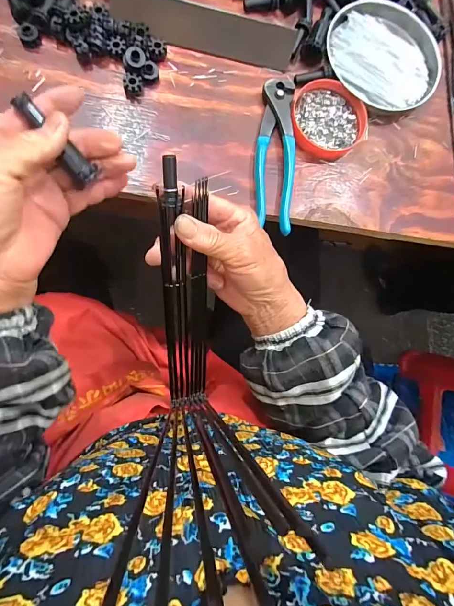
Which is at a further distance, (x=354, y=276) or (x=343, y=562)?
(x=354, y=276)

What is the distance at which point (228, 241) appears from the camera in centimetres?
26.1

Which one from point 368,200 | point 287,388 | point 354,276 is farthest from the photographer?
point 354,276

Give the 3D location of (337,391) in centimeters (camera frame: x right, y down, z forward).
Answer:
(9.4, 7.5, 29.5)

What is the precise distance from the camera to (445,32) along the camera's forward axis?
1.330 ft

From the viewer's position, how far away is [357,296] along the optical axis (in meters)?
1.21

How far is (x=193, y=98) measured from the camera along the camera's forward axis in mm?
349

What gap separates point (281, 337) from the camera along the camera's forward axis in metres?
0.31

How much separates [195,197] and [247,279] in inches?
3.03

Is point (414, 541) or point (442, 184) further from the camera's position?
point (442, 184)

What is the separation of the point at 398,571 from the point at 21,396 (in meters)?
0.24

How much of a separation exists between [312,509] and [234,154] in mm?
317

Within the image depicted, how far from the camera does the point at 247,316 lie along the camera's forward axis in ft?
1.03

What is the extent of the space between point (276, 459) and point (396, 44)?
465mm

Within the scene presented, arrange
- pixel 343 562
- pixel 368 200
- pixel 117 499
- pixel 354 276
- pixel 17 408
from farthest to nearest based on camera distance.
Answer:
pixel 354 276 > pixel 368 200 > pixel 17 408 > pixel 117 499 > pixel 343 562

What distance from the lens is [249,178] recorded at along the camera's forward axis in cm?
34.9

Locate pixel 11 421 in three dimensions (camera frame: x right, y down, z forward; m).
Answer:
(-0.157, 0.086, 0.246)

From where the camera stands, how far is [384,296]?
3.695 feet

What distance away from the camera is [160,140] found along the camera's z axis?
0.34m

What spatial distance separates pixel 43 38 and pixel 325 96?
29.6cm

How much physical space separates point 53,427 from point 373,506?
0.36 metres

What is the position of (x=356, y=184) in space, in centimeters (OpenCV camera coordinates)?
(14.0, -12.9, 36.8)

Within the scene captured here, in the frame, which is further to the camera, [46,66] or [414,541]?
[46,66]
